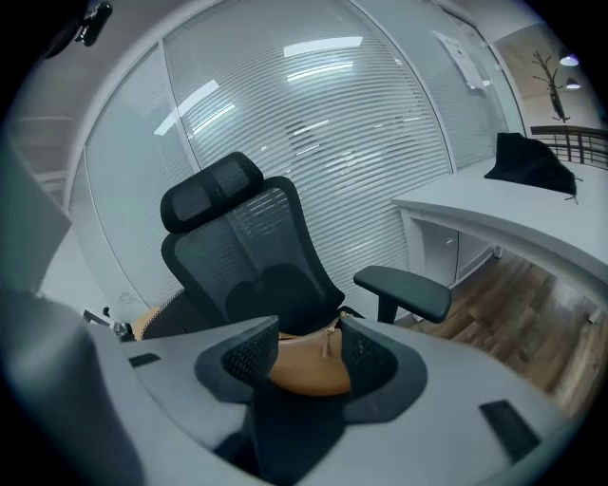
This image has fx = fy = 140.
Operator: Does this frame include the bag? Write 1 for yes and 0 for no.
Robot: 1
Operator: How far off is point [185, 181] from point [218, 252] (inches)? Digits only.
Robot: 11.0
